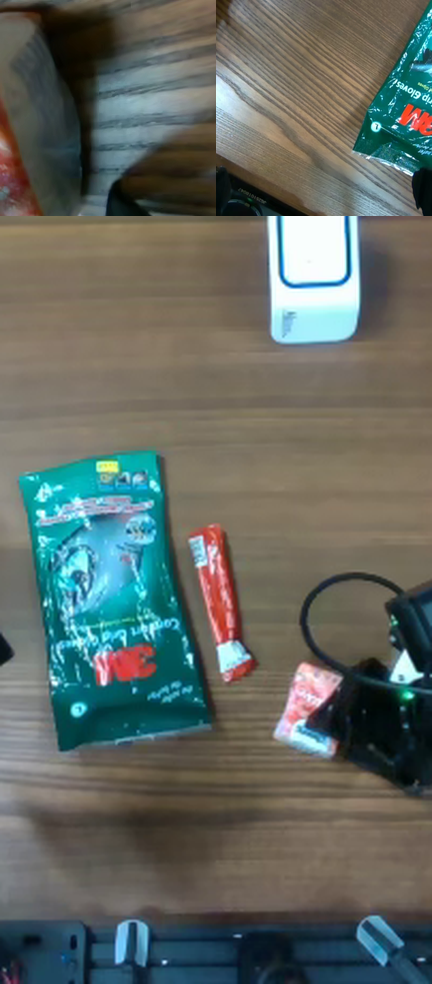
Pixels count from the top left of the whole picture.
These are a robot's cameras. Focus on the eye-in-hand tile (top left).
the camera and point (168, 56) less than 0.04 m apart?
nope
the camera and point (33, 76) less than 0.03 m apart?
nope
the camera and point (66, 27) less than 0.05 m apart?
nope
